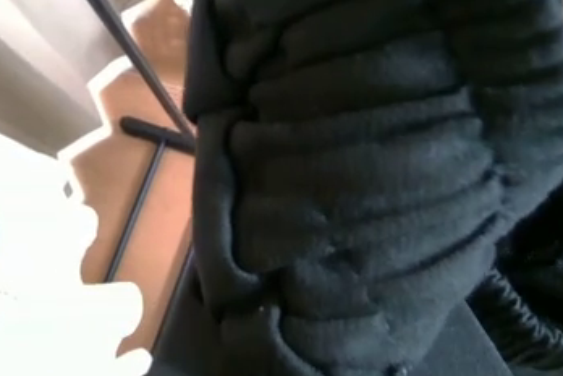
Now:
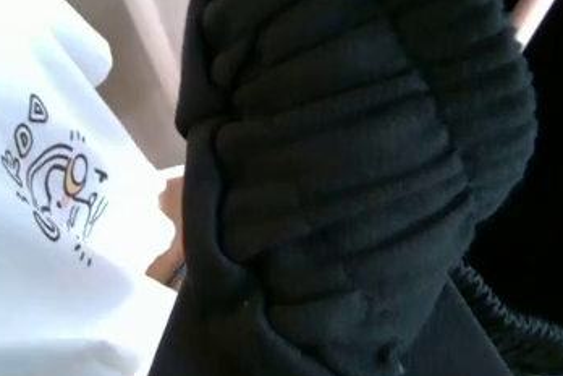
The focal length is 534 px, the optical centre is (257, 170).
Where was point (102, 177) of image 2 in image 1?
out of view
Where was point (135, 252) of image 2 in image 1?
[55, 257]
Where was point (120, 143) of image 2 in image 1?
out of view
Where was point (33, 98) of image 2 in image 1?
out of view
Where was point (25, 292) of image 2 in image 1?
out of view
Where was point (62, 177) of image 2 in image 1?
out of view
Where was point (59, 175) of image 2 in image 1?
out of view
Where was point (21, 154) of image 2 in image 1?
out of view
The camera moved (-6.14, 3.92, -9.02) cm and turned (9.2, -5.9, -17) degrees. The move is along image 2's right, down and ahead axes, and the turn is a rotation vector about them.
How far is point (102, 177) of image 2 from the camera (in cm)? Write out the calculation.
Match in image 1: out of view, so can't triangulate
Estimated depth ≈ 72.1 cm
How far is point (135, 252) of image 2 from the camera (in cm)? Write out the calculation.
Match in image 1: (55, 257)
Lens distortion: small
With the camera's turn undone = (55, 257) rotated by (-9.2, 5.9, 17) degrees = (81, 286)
Disparity in x = 81 - 135 = -54 px
Pixels from centre = 81 - 257 = -176 px
Depth = (focal length * move right - pixels from centre * move ahead) / disparity = (534 * (-6.14) - (-176) * (-9.02)) / (-54) = (-3278.76 - 1587.52) / (-54) = -4866.28 / (-54) = 90.1 cm
